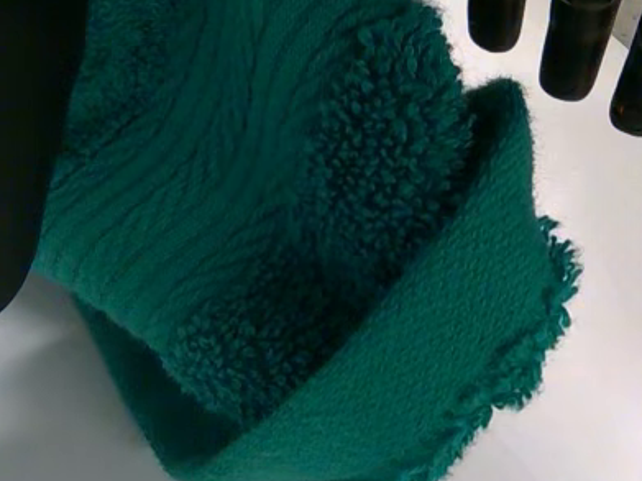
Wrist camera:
Compute the depth of pixel (634,268) in camera coordinates. -> Roughly 31.3 cm
What distance is pixel (621,365) from the camera at? -> Roughly 25.2 cm
If you measured from the camera, how much farther would pixel (573,238) be than pixel (534,437)? -> Roughly 10.1 cm
Next: pixel (82,406) or pixel (562,168), which is closer to the camera? -> Pixel (82,406)
How far is pixel (632,299) from where the picture was taken? -> Roughly 29.2 cm
what is distance between pixel (82,406) and pixel (534,437) -> Roughly 13.8 cm
